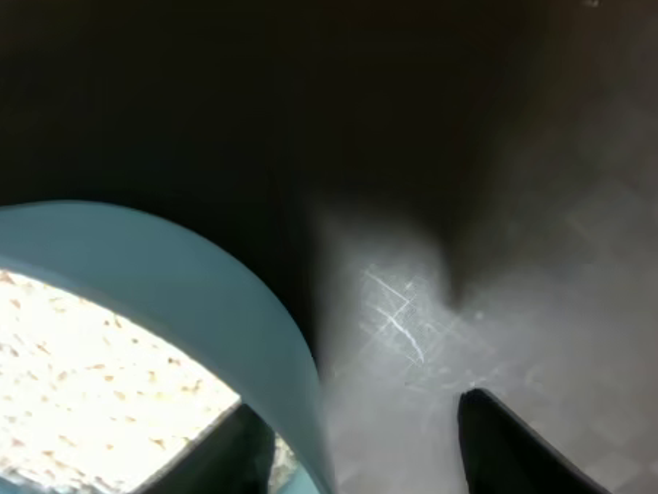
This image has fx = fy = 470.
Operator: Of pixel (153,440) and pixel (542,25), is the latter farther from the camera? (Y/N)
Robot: N.
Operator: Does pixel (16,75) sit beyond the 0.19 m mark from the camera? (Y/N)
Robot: N.
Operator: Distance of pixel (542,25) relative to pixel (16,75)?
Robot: 0.105 m.
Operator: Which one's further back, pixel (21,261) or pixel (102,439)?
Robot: Pixel (102,439).
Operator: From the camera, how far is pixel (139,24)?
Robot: 0.094 m.
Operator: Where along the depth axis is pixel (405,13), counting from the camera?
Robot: 0.088 m.
